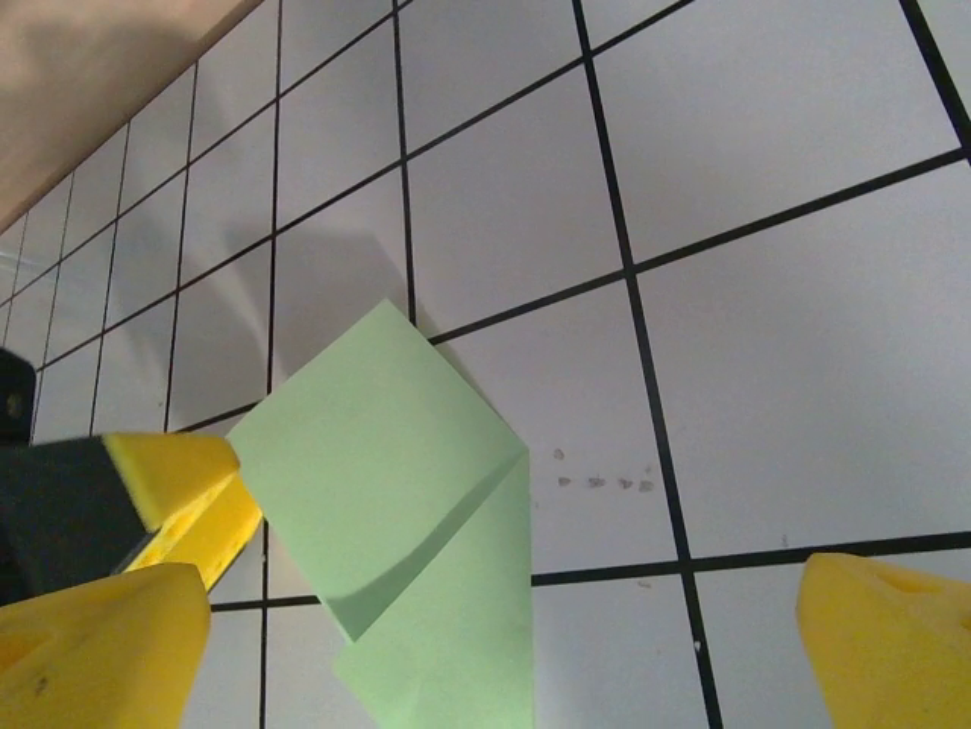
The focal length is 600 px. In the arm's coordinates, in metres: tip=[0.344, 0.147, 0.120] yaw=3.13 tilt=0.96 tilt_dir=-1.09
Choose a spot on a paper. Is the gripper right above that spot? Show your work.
Paper: at (386, 474)
Where the gripper would land: (701, 584)
Gap right in the picture ≈ -0.114 m
Gap up in the picture ≈ 0.043 m
Picture right, in the arm's axes = (cos(yaw), sin(yaw)) = (cos(3.13), sin(3.13)) = (-1.000, 0.012)
Picture up, in the arm's axes = (-sin(yaw), cos(yaw)) = (-0.012, -1.000)
Move = gap right × picture right + gap up × picture up = -0.114 × (-1.000, 0.012) + 0.043 × (-0.012, -1.000) = (0.113, -0.044) m
Target = tip + move = (0.344, 0.147) + (0.113, -0.044) = (0.457, 0.103) m
Distance to move = √(0.113² + (-0.044)²) = 0.121 m
Lined up (within 0.02 m)? 0.121 ≥ 0.02, so no
